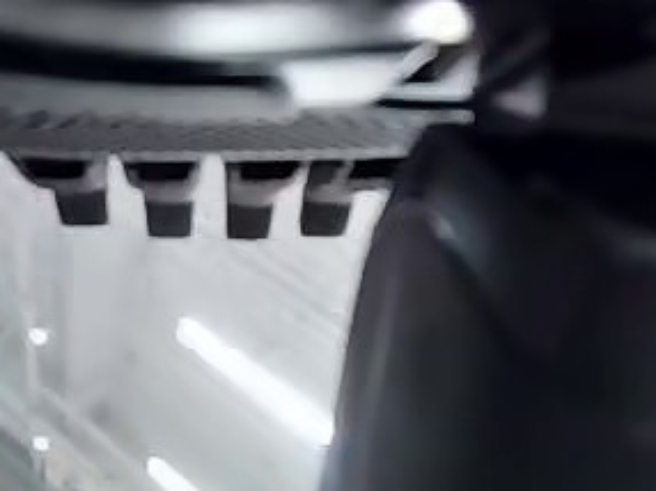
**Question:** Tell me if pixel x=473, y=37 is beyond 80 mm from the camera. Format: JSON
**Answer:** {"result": false}

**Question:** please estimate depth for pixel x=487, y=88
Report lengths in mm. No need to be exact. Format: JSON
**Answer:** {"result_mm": 58}

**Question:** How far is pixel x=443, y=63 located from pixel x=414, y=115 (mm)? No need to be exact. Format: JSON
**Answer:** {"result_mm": 9}

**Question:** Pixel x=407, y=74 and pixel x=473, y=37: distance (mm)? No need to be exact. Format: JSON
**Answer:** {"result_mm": 7}

